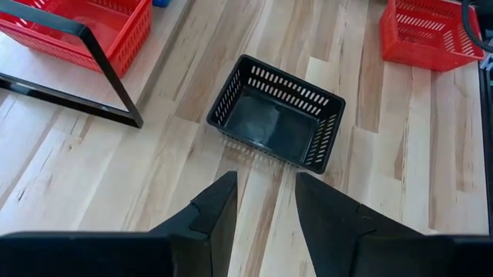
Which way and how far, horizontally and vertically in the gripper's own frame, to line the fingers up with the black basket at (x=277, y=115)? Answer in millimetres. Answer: 33 millimetres right / 39 millimetres down
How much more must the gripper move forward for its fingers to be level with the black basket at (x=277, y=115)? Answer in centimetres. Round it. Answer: ~27 centimetres
